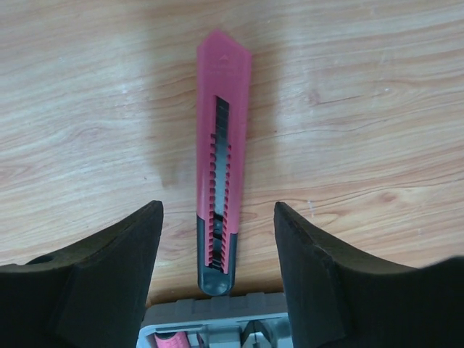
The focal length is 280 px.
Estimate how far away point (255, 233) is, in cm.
18.3
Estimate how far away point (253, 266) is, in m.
0.20
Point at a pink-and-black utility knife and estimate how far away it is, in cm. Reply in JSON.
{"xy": [225, 61], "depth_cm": 11.4}
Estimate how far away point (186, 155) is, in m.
0.15
